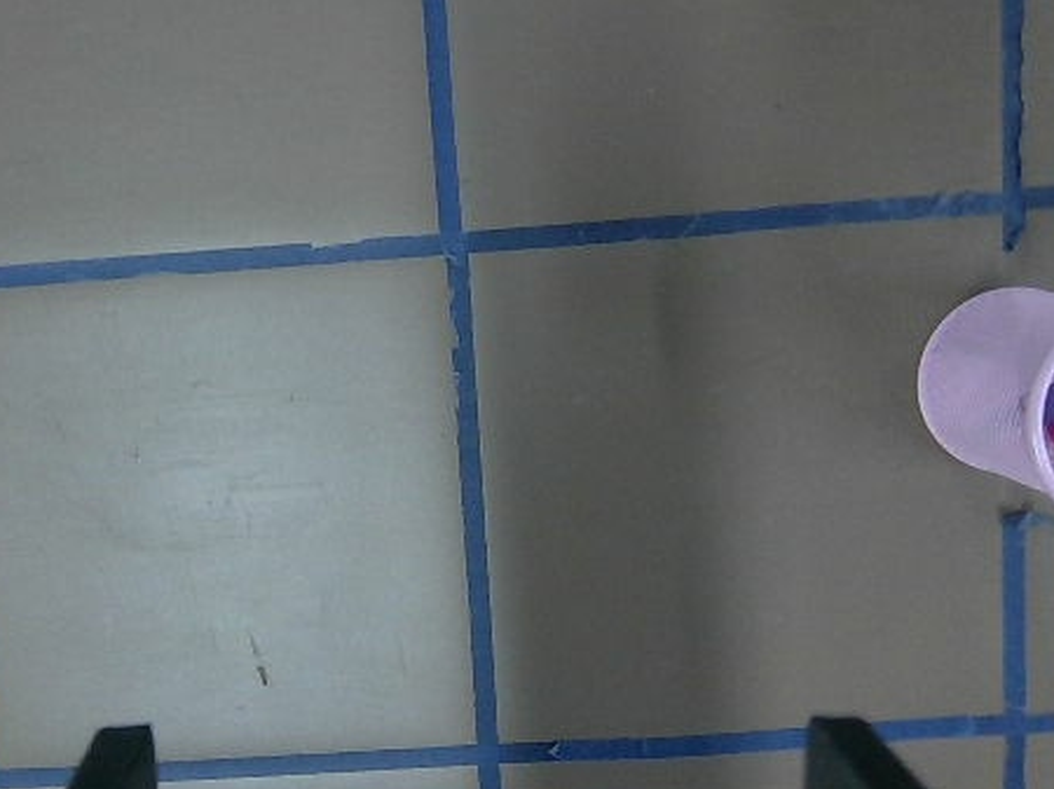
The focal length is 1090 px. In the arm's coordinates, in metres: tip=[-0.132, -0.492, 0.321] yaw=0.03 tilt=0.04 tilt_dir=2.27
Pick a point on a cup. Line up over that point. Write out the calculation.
Cup: pixel (987, 406)
Spot straight below the gripper: (442, 422)
Offset right in the image ~ 0.208 m
Offset up in the image ~ 0.013 m
Image right, in the arm's axes = (cos(yaw), sin(yaw)) = (cos(0.03), sin(0.03)) = (1.000, 0.030)
Image up, in the arm's axes = (-sin(yaw), cos(yaw)) = (-0.030, 1.000)
Move = offset right * image right + offset up * image up = 0.208 * (1.000, 0.030) + 0.013 * (-0.030, 1.000) = (0.208, 0.019) m
Goal = tip + move = (-0.132, -0.492) + (0.208, 0.019) = (0.076, -0.473) m
Length of the move = sqrt(0.208**2 + 0.019**2) = 0.209 m
Lined up already (within 0.02 m)? 0.209 >= 0.02, so no
